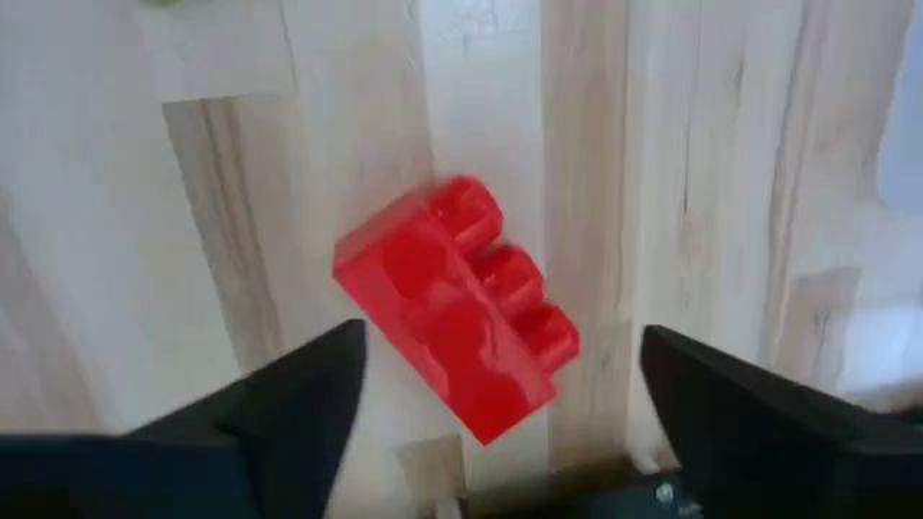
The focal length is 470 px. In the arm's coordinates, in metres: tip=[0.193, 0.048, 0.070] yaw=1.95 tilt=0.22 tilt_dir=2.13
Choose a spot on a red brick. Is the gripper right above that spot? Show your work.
Red brick: pixel (455, 302)
Where the gripper would land: (462, 271)
Gap right in the image: about -0.003 m
Gap up in the image: about -0.011 m
Image right, in the arm's axes = (cos(yaw), sin(yaw)) = (cos(1.95), sin(1.95)) = (-0.370, 0.929)
Image up, in the arm's axes = (-sin(yaw), cos(yaw)) = (-0.929, -0.370)
Move = gap right * image right + gap up * image up = -0.003 * (-0.370, 0.929) + (-0.011) * (-0.929, -0.370) = (0.011, 0.001) m
Target = tip + move = (0.193, 0.048) + (0.011, 0.001) = (0.204, 0.049) m
Distance to move = sqrt(0.011^2 + 0.001^2) = 0.011 m
Lined up (within 0.02 m)? 0.011 < 0.02, so yes
